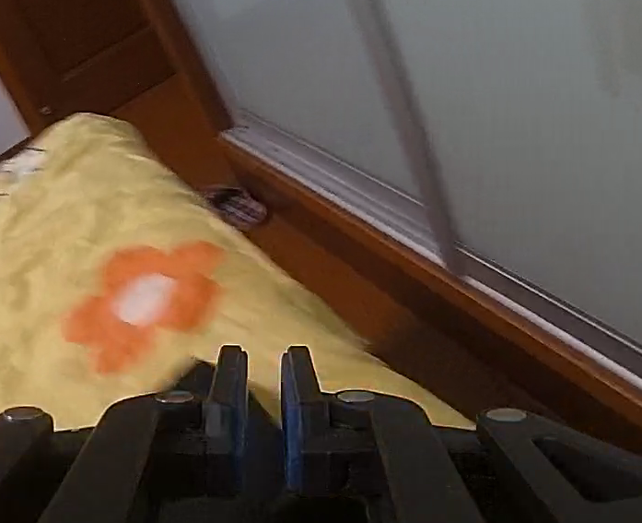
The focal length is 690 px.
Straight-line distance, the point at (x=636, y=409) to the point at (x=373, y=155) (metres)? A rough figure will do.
0.49 meters.
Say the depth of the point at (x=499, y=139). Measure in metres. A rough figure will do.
0.62 meters.
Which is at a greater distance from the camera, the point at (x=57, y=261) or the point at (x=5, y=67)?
The point at (x=5, y=67).
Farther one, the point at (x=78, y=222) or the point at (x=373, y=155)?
The point at (x=373, y=155).
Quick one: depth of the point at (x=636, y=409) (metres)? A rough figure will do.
0.67 meters.
